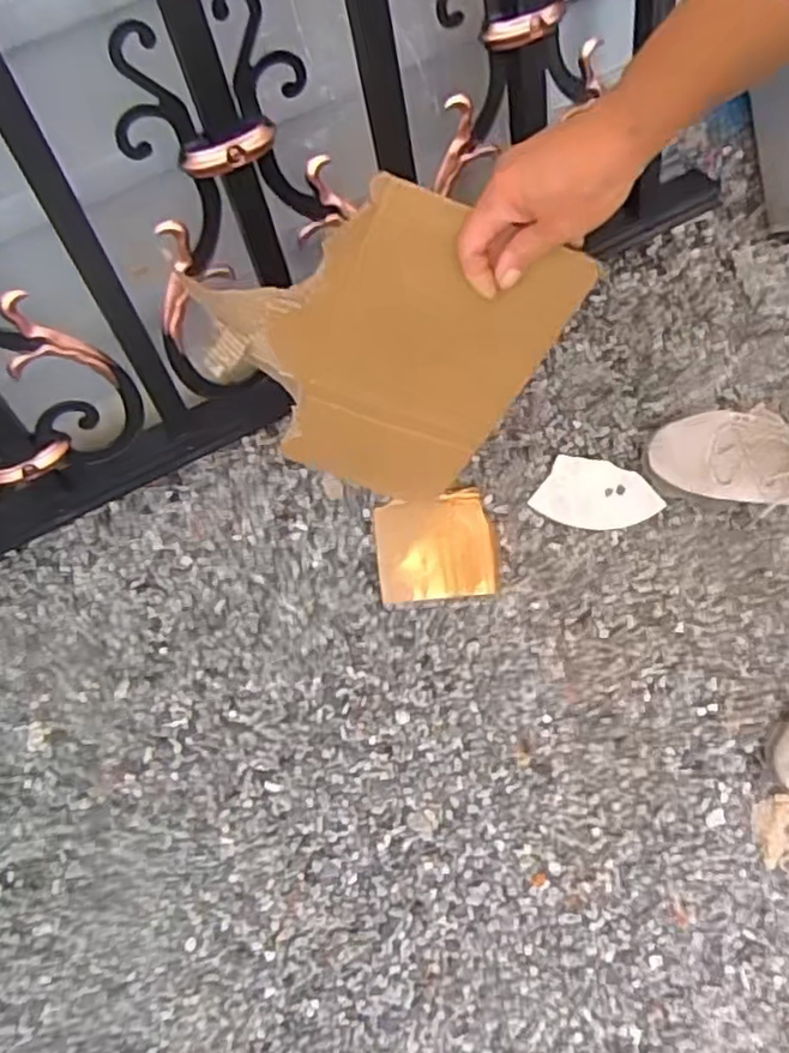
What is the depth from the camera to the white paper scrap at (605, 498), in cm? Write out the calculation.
Edges: (541, 484), (663, 510)
Real span across the view ≈ 14.0 cm
Apparent span = √((663 − 541)² + (510 − 484)²) = 125 px
Focal length ≈ 780 px
Depth = focal length × real span / apparent span = 780 × 14.0 / 125 = 87.4 cm
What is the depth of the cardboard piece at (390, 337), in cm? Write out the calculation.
Edges: (186, 279), (462, 470)
Real span across the view ≈ 26.1 cm
Apparent span = √((462 − 186)² + (470 − 279)²) = 336 px
Depth = focal length × real span / apparent span = 780 × 26.1 / 336 = 60.6 cm
